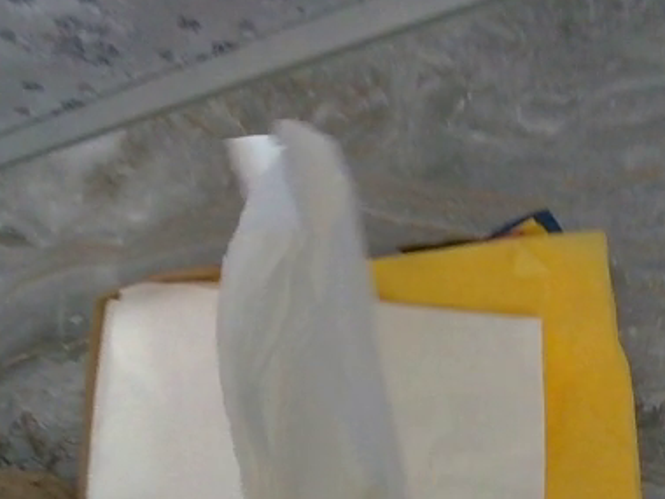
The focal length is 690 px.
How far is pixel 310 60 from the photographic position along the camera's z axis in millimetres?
364

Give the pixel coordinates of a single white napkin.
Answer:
(303, 391)

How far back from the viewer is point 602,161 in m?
0.294

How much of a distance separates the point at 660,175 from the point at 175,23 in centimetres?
25.1

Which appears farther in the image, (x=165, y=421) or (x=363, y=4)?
(x=363, y=4)

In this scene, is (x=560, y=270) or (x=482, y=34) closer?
(x=560, y=270)

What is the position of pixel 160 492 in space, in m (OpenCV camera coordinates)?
(-0.076, 0.107, 0.288)

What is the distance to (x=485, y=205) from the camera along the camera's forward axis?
309 mm

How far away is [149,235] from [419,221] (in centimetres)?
15.3

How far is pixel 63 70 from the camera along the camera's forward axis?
40.3 cm

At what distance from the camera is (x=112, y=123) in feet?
1.326

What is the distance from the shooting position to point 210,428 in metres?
0.286

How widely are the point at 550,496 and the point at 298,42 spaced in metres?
0.259

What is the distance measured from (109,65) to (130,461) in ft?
0.776

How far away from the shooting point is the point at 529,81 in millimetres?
314

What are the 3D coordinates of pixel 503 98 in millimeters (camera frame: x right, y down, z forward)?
(75, -66, 316)

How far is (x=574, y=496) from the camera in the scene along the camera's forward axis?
0.690 feet

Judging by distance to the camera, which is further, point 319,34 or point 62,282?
point 62,282
